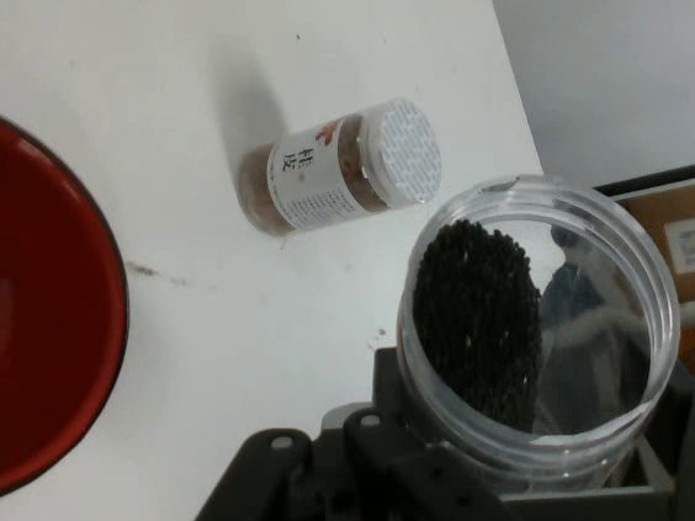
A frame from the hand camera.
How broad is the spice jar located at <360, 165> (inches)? 2 inches
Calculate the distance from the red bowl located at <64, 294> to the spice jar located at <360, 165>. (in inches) 7 inches
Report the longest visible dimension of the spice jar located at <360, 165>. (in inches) 5 inches
